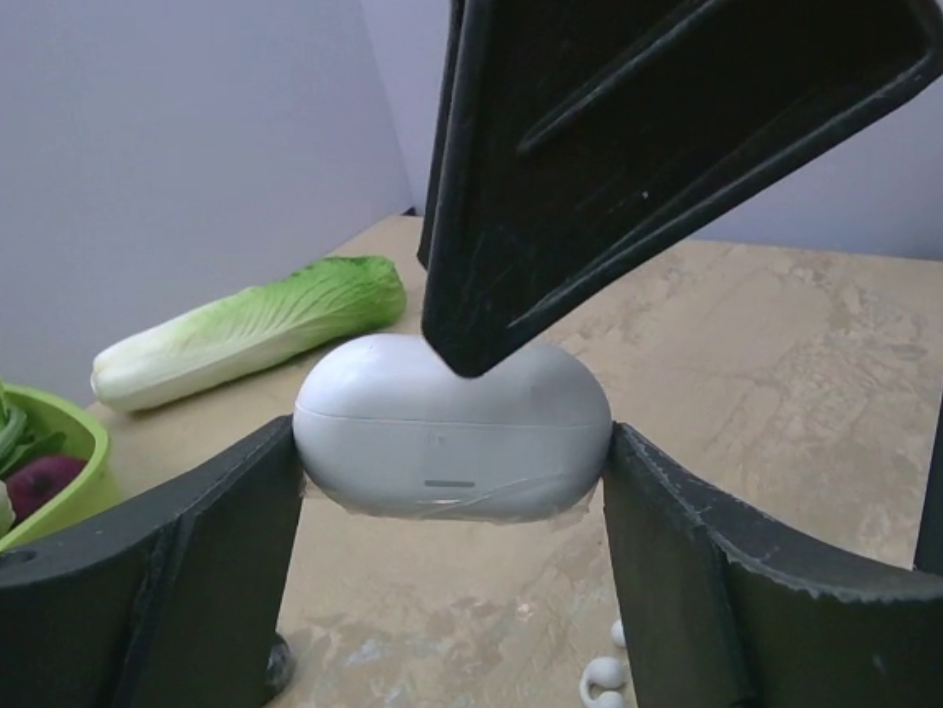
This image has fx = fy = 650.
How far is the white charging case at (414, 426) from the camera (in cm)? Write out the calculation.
Physical size ≈ 6.4 cm
Edge pixels: (293, 418), (609, 439)
Size in the image = √((609 − 293)² + (439 − 418)²) = 317 px
Depth = focal length × physical size ÷ size in the image = 650 × 6.4 ÷ 317 = 13.1 cm
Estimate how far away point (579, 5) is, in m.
0.085
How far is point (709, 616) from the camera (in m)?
0.083
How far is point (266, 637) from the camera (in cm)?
12.4
